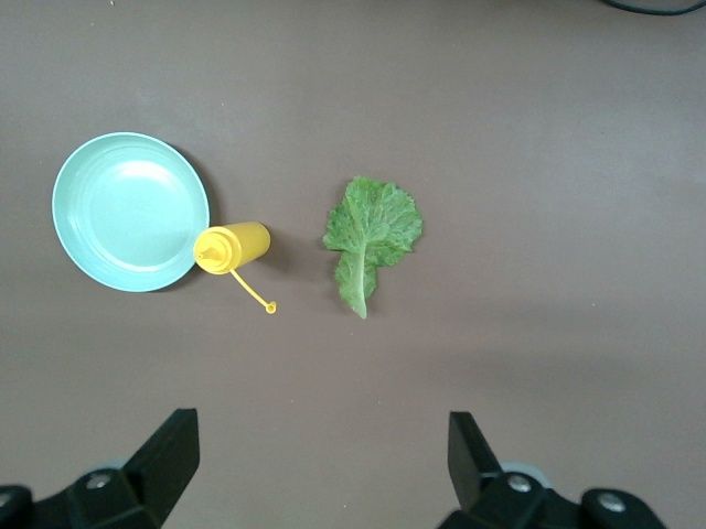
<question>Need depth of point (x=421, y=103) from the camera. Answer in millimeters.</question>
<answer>It's about 524mm away.</answer>
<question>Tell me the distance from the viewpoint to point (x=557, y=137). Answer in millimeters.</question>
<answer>526mm or so.</answer>
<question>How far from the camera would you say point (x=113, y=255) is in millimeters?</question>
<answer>It's 556mm away.</answer>
